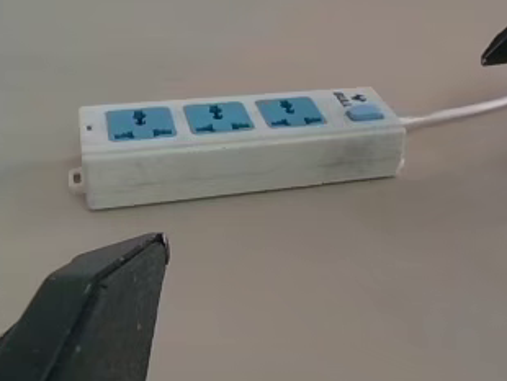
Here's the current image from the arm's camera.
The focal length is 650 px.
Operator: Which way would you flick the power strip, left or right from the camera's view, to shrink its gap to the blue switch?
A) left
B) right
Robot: B
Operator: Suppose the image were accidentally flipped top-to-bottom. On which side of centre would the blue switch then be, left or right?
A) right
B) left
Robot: A
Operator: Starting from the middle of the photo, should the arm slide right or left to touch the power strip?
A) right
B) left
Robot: B
